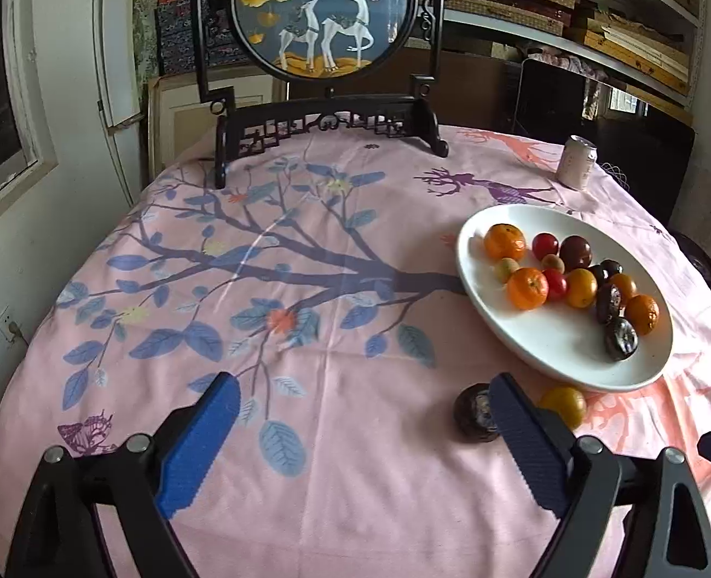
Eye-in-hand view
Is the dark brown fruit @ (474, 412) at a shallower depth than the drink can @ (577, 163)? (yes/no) yes
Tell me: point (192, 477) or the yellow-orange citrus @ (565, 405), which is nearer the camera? point (192, 477)
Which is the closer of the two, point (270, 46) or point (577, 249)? point (577, 249)
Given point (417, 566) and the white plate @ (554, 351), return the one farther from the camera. white plate @ (554, 351)
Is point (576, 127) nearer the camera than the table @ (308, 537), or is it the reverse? table @ (308, 537)
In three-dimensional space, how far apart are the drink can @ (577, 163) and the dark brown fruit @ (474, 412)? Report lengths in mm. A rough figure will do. 506
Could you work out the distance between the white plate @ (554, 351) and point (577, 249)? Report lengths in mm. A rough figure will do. 128
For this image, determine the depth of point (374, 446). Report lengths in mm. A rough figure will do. 201
